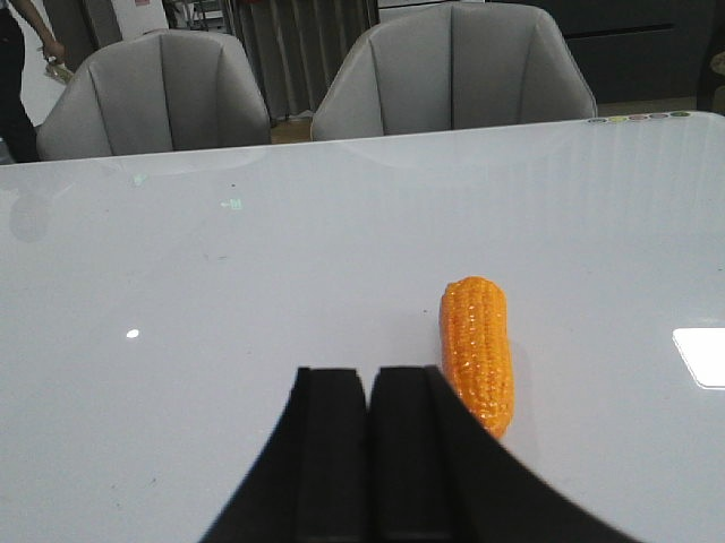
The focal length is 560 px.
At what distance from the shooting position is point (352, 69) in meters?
0.99

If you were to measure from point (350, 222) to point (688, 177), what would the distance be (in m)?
0.37

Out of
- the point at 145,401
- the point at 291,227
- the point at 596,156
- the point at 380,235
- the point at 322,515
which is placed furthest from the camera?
the point at 596,156

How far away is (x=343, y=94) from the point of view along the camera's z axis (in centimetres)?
98.5

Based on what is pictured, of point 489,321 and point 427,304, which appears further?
point 427,304

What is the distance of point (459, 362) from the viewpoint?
1.100 ft

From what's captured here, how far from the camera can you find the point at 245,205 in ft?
2.28

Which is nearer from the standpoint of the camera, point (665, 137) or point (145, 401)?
point (145, 401)

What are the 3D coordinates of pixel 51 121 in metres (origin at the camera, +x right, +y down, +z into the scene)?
(-0.616, -0.275, 1.129)

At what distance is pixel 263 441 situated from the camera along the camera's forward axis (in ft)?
1.14

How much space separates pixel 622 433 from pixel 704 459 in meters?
0.04

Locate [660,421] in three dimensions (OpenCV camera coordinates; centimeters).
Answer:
(17.6, 9.5, 32.8)

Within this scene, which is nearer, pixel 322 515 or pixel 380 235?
pixel 322 515

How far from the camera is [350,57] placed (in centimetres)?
100.7

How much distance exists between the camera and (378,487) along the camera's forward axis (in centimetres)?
8.4

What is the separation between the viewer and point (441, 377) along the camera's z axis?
11.2cm

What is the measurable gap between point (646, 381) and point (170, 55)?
1124 millimetres

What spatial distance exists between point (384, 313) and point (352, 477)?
0.37 metres

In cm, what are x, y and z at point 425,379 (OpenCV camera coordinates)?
(1.3, 2.4, 11.2)

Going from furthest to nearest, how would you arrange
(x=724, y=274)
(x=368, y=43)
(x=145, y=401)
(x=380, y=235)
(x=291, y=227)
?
(x=368, y=43), (x=291, y=227), (x=380, y=235), (x=724, y=274), (x=145, y=401)

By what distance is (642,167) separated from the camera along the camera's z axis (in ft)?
2.15

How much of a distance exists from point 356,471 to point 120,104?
4.136 feet

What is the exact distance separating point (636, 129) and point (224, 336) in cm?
63.5
